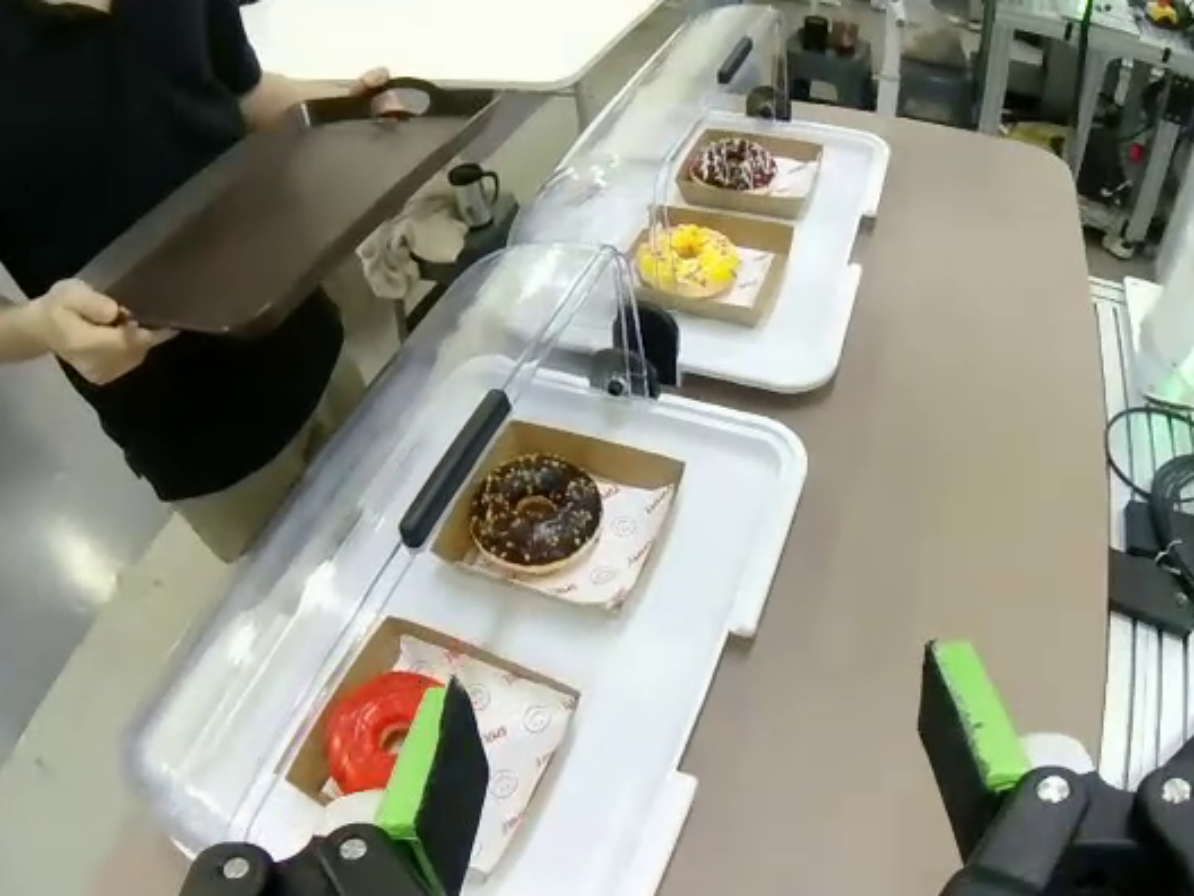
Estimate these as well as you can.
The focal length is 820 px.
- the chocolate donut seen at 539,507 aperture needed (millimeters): 89
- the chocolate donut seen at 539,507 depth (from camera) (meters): 0.566
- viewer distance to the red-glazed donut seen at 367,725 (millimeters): 450
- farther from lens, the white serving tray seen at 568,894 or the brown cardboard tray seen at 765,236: brown cardboard tray
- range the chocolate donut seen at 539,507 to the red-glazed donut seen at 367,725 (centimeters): 19.2
